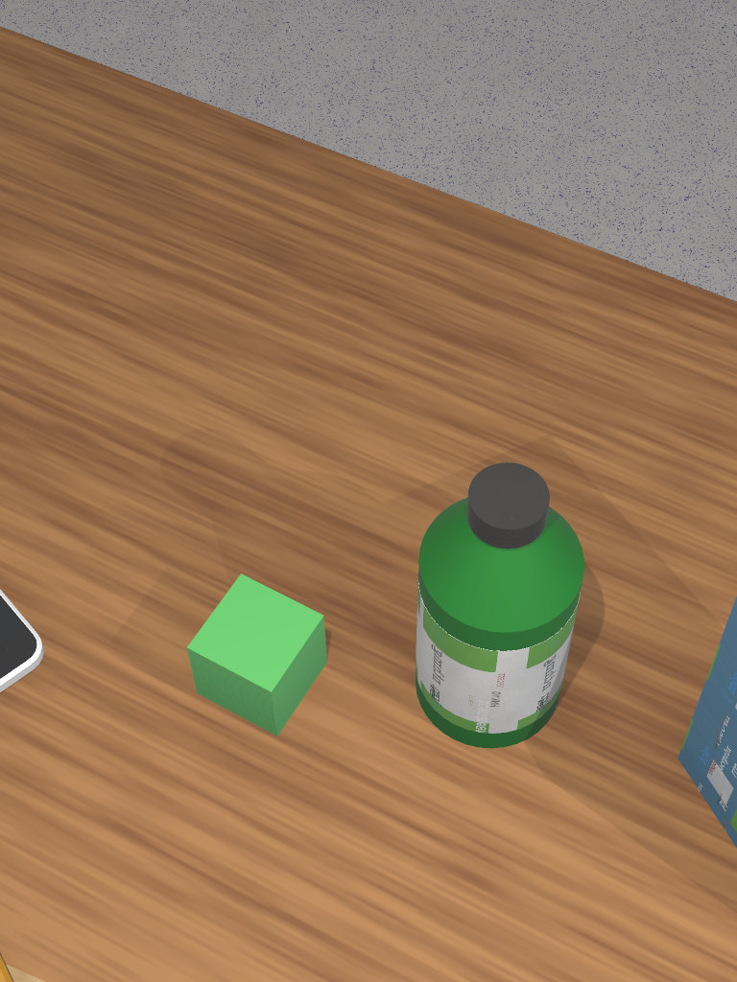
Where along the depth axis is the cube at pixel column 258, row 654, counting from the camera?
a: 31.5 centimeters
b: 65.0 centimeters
b: 65.0 centimeters
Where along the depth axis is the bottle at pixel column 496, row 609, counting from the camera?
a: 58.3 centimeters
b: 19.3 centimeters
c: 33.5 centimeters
a: 58.3 centimeters
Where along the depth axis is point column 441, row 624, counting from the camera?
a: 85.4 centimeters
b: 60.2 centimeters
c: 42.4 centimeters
b: 60.2 centimeters
